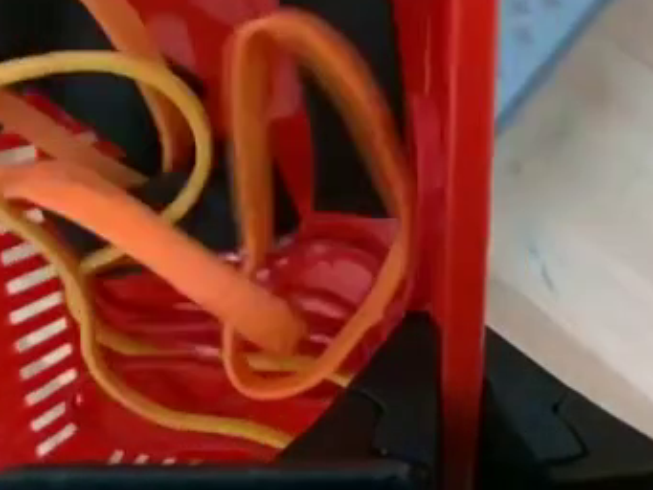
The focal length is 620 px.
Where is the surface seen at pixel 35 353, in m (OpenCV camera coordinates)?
(-0.092, 0.034, 0.205)

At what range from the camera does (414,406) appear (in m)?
0.07

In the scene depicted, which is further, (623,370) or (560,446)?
(623,370)

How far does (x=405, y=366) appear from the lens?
0.08 m

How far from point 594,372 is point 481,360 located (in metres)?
0.26

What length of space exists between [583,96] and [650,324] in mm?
127

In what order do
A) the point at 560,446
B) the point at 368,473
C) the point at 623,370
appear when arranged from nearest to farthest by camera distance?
the point at 368,473
the point at 560,446
the point at 623,370

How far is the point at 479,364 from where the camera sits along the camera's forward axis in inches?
3.00

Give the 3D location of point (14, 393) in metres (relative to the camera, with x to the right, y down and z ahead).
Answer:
(-0.095, 0.045, 0.197)

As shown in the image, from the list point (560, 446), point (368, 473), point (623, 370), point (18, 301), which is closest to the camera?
point (368, 473)

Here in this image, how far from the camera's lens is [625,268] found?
1.013ft

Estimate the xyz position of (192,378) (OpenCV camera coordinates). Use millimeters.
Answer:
(-43, 43, 206)

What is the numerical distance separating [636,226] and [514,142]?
79 mm

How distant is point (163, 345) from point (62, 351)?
1.33 inches

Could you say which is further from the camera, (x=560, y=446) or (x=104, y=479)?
(x=560, y=446)

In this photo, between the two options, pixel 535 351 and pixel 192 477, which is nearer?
pixel 192 477

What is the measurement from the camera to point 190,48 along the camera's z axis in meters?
0.18

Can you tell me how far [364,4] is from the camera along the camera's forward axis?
0.493ft

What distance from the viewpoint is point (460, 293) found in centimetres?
7.5

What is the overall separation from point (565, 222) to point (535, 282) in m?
0.04

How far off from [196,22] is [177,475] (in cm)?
15.9

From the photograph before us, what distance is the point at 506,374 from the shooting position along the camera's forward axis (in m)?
0.08

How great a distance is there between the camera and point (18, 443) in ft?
0.65
